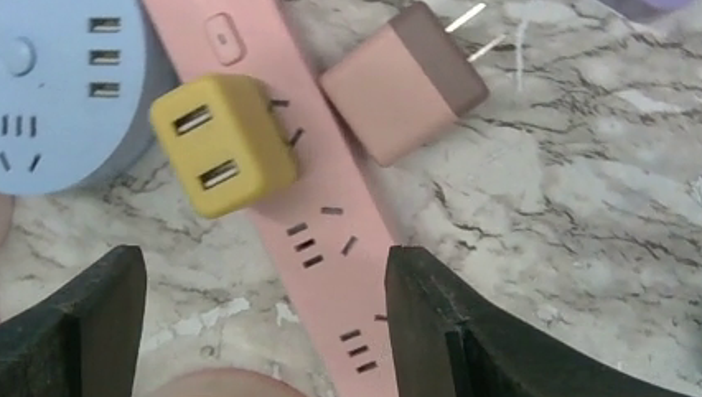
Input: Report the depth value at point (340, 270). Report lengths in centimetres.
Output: 25.3 cm
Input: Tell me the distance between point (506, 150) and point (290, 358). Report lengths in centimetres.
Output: 11.8 cm
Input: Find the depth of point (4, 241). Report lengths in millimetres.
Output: 307 mm
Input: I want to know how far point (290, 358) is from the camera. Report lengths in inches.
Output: 11.4 in
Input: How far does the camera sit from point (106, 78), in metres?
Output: 0.258 m
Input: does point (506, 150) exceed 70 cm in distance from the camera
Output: no
